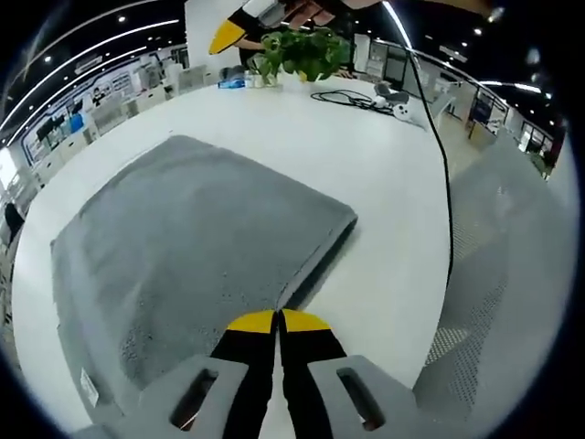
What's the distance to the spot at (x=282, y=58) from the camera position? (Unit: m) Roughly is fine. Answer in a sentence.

The distance between the lens and the spot at (x=282, y=58) is 0.51 metres.

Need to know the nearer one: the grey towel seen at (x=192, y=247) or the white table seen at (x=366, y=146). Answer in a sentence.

Between the grey towel seen at (x=192, y=247) and the white table seen at (x=366, y=146), the one that comes first in depth is the grey towel.

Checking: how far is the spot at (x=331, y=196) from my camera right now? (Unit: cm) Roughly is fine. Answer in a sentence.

The camera sees the spot at (x=331, y=196) at a depth of 23 centimetres.

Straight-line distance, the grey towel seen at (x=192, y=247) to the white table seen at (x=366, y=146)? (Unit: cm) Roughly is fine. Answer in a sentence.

Measured in 3D, the distance from the grey towel seen at (x=192, y=247) to the white table seen at (x=366, y=146) is 33 centimetres.

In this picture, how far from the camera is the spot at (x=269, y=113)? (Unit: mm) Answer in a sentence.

Along the camera's viewing axis, the spot at (x=269, y=113) is 435 millimetres out.

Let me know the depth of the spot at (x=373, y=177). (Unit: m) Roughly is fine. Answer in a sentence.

From the lens, the spot at (x=373, y=177) is about 0.26 metres away.

